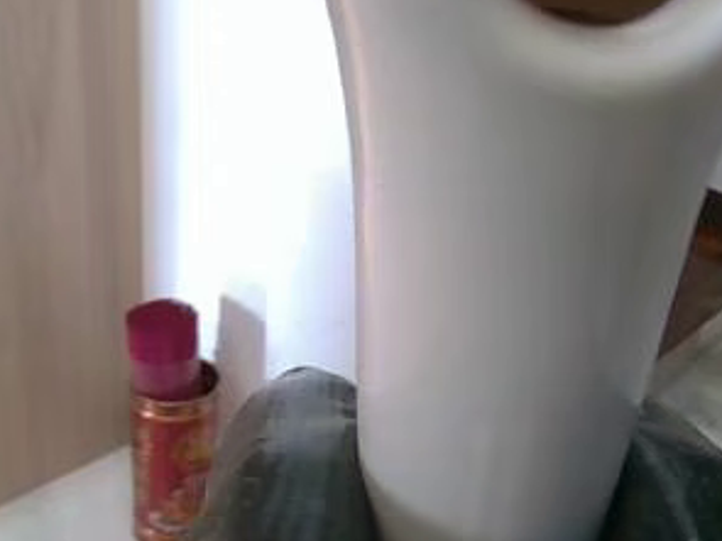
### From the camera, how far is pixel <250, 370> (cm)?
119.8 centimetres

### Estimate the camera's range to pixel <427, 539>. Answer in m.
0.074 metres

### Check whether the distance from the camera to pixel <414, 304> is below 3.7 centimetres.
no

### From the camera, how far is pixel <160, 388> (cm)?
110.3 centimetres

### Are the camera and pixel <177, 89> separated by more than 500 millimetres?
yes

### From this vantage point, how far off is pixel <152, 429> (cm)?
112.3 centimetres

